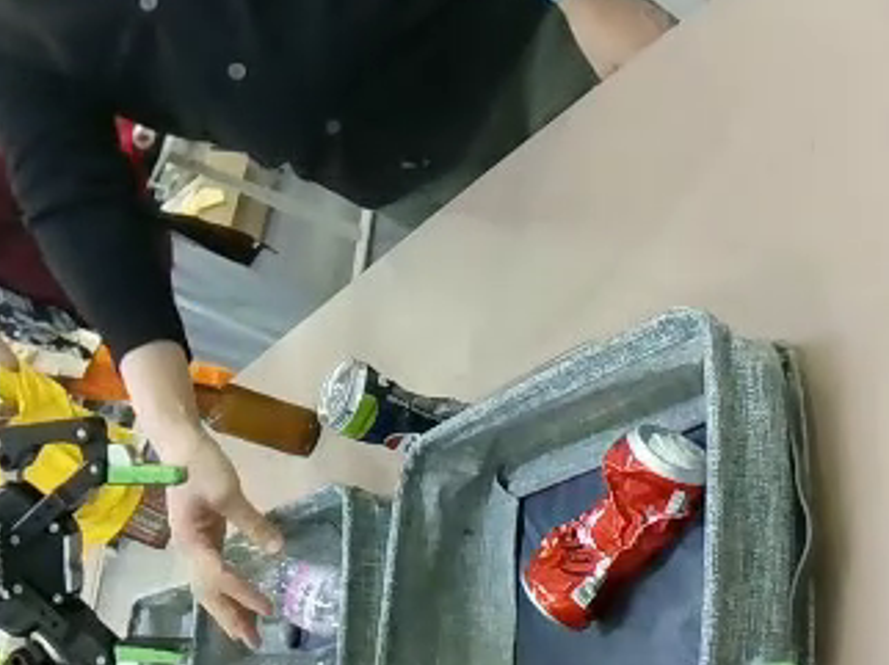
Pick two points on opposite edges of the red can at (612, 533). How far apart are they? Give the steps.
Physical span ≈ 12.7 cm
Edge pixels: (552, 616), (685, 436)
Span in pixels = sqrt((685 - 552)^2 + (616 - 436)^2) = 224 px
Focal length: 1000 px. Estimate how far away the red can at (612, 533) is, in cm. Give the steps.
Depth = focal length * physical span / span in pixels = 1000 * 12.7 / 224 = 56.7 cm
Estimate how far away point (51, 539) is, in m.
0.481
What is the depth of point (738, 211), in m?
0.585
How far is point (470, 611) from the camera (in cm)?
67.7
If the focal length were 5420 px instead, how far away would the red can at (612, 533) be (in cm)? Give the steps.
Depth = focal length * physical span / span in pixels = 5420 * 12.7 / 224 = 307.3 cm
